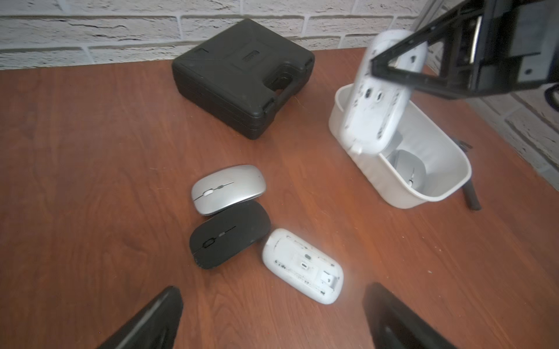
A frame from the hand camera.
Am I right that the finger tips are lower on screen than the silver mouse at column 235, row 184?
yes

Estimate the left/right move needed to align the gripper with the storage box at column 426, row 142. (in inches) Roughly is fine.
right by 12 inches

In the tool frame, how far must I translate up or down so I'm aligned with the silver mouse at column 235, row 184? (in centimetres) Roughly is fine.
down by 5 centimetres

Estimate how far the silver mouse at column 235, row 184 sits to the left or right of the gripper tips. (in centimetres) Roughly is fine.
left by 6 centimetres

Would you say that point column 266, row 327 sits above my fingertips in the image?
no

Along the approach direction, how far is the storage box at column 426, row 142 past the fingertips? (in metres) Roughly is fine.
0.31 metres

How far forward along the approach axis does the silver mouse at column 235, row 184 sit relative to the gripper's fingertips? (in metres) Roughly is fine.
0.19 metres

